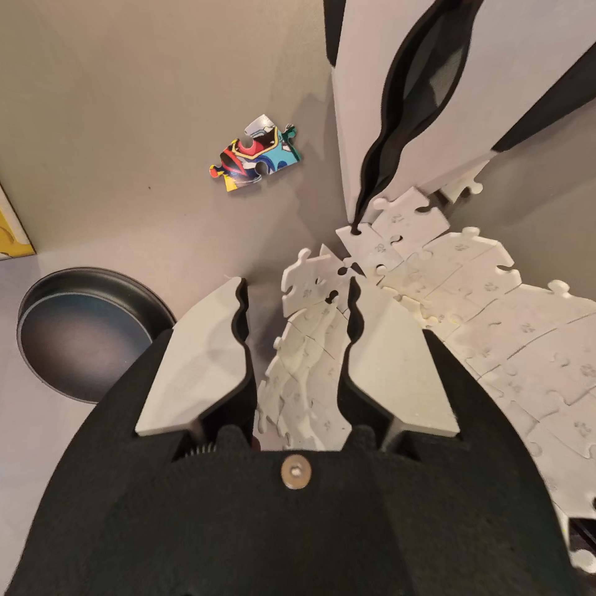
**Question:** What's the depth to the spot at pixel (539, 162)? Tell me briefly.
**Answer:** 13.0 cm from the camera.

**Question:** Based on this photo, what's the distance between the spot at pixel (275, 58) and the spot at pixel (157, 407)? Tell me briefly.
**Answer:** About 14.4 cm, straight-line.

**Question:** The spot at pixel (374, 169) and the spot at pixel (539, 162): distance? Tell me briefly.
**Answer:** About 9.8 cm apart.

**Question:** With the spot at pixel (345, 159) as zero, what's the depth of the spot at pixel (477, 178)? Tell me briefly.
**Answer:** The spot at pixel (477, 178) sits 3.0 cm further back.

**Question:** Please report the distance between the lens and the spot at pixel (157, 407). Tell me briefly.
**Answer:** Maybe 6.4 cm.

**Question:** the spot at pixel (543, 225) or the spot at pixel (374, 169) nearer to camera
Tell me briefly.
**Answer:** Should be the spot at pixel (374, 169).

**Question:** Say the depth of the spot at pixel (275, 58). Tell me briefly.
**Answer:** Maybe 11.1 cm.

